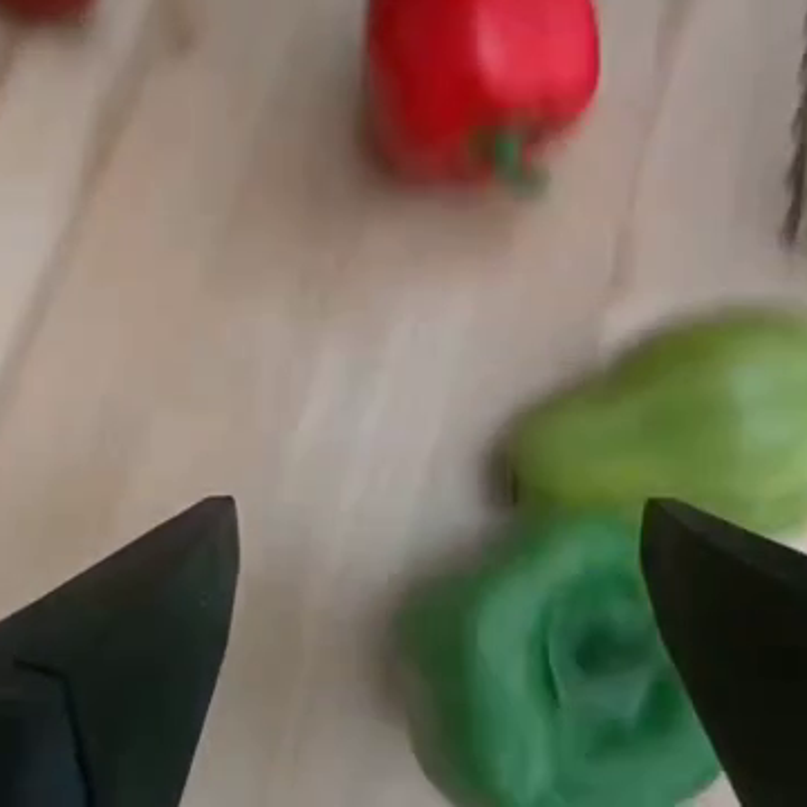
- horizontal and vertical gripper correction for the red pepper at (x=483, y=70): 2.0 cm right and 7.3 cm up
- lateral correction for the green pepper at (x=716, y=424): 8.1 cm right
